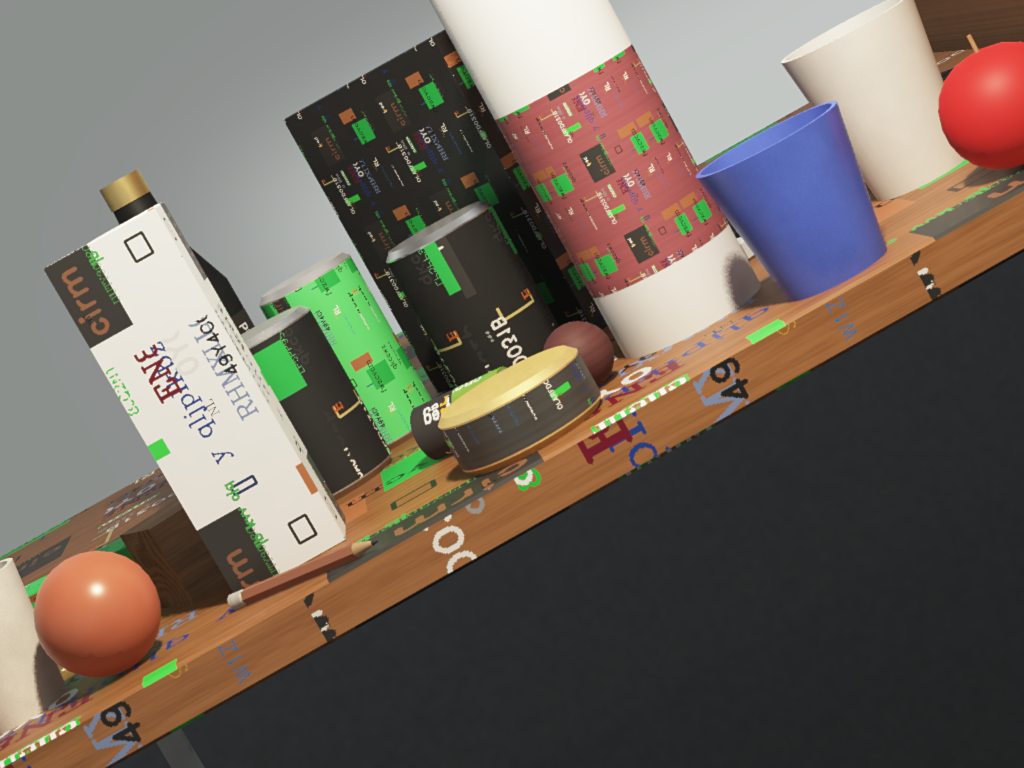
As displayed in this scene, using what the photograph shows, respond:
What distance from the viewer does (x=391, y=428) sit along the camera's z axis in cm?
147.5

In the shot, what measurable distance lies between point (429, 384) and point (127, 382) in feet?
1.455

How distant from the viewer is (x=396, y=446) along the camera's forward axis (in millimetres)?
1480

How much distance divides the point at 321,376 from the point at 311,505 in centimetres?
15.7

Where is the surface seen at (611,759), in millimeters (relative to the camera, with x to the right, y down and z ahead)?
(153, 576, 3603)

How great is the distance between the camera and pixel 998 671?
3118mm

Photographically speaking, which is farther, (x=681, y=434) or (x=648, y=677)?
(x=648, y=677)

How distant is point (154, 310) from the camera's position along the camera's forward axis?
4.084 ft

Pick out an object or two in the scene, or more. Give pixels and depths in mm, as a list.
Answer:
- pencil [298,574]: 1217 mm

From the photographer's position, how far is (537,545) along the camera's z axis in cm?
521.9

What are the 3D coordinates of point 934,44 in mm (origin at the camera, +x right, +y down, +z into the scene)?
(371, -298, 2063)

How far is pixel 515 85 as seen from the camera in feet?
4.222

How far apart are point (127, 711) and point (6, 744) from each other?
83 millimetres

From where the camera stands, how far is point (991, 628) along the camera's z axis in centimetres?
328.0

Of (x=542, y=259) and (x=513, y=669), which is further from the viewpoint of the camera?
(x=513, y=669)

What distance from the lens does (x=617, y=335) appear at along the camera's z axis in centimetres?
133.3

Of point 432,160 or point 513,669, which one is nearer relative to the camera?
point 432,160

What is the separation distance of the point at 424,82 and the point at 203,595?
0.361 meters
